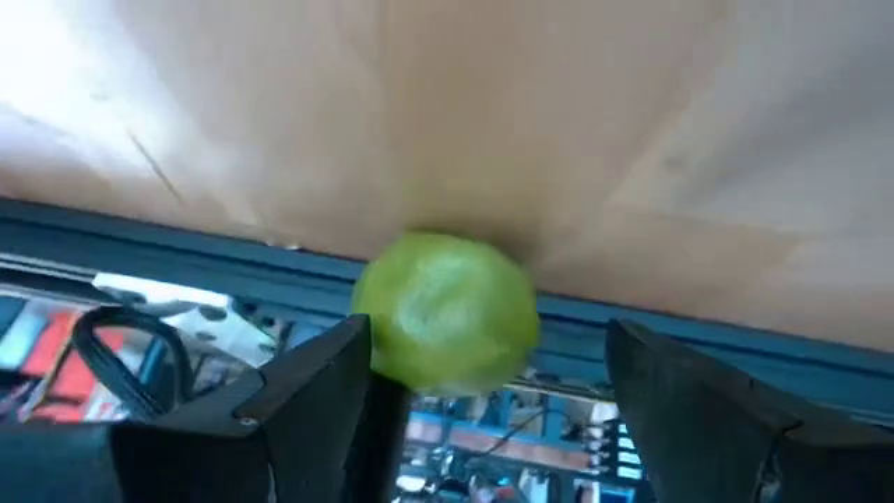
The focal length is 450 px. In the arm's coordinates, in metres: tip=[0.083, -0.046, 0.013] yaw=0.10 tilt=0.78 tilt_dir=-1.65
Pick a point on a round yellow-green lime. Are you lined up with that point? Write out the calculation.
Round yellow-green lime: at (447, 313)
Spot straight below the gripper: (495, 319)
Offset right in the image ≈ -0.012 m
Offset up in the image ≈ -0.001 m
Image right, in the arm's axes = (cos(yaw), sin(yaw)) = (cos(0.10), sin(0.10)) = (0.995, 0.100)
Image up, in the arm's axes = (-sin(yaw), cos(yaw)) = (-0.100, 0.995)
Move = offset right · image right + offset up · image up = -0.012 · (0.995, 0.100) + (-0.001) · (-0.100, 0.995) = (-0.012, -0.002) m
New position = tip + move = (0.083, -0.046) + (-0.012, -0.002) = (0.071, -0.048) m
Distance to move = √((-0.012)² + (-0.002)²) = 0.012 m
Lined up (within 0.02 m)? 0.012 < 0.02, so yes
